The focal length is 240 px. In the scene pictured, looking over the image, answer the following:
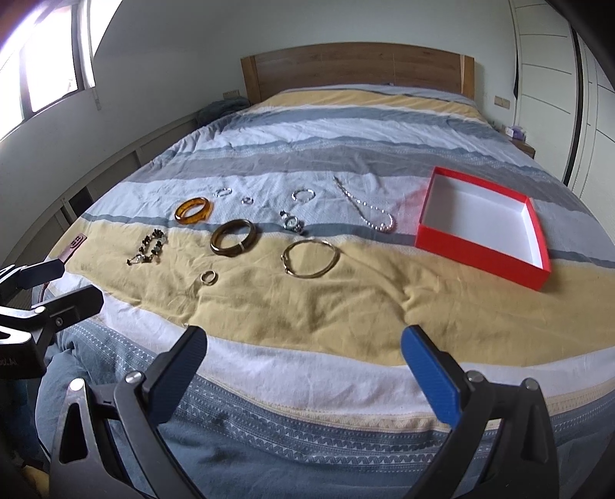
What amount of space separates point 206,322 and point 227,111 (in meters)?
1.924

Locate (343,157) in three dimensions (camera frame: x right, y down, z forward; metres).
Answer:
(0.089, -0.235, 0.510)

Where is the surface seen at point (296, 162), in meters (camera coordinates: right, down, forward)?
(-0.020, -0.227, 0.524)

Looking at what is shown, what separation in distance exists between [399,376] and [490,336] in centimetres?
11.1

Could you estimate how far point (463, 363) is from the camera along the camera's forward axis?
16.6cm

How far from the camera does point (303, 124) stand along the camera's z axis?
83.1cm

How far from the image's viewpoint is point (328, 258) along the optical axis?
284mm

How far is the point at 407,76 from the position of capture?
1234mm

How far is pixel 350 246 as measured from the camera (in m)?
0.295

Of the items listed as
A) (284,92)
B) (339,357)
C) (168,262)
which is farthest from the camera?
(284,92)

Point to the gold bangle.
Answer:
(311,259)

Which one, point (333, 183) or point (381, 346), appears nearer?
point (381, 346)

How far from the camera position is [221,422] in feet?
0.497

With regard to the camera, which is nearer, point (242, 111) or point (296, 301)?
point (296, 301)

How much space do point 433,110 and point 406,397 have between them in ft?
4.770

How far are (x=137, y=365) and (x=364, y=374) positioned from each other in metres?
0.223

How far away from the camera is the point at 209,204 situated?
1.390 feet

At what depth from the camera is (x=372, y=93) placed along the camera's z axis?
1.158 meters
